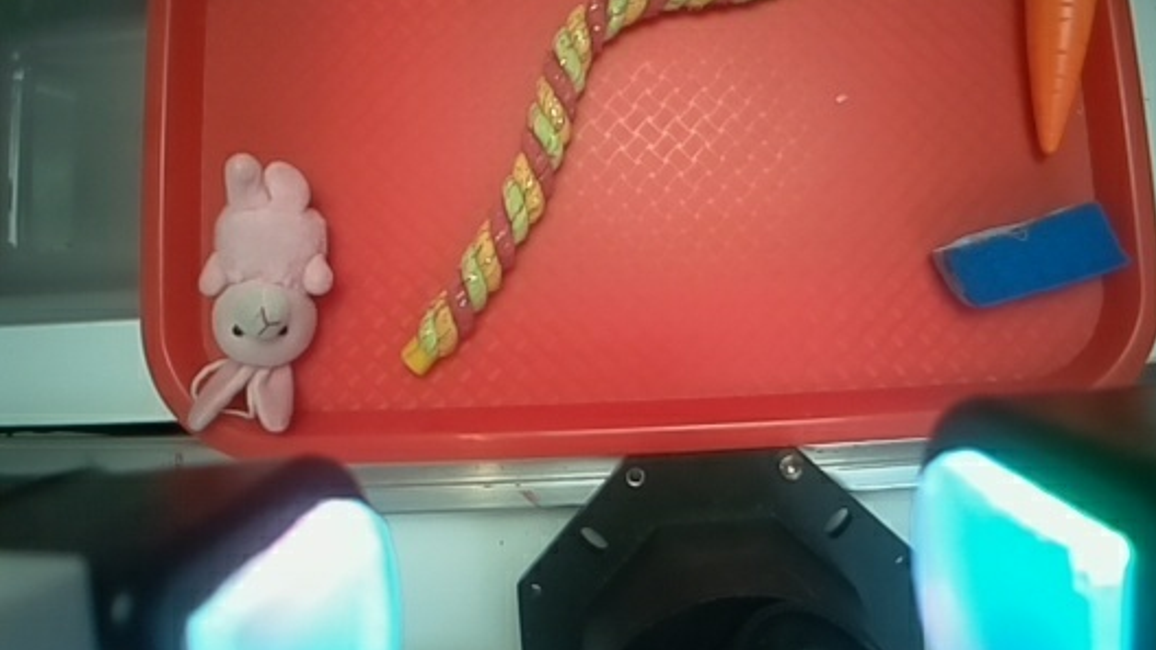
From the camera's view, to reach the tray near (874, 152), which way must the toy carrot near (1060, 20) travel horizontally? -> left
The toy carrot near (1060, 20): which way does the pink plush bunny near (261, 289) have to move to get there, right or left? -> right
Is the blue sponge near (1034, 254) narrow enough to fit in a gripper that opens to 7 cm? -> Yes
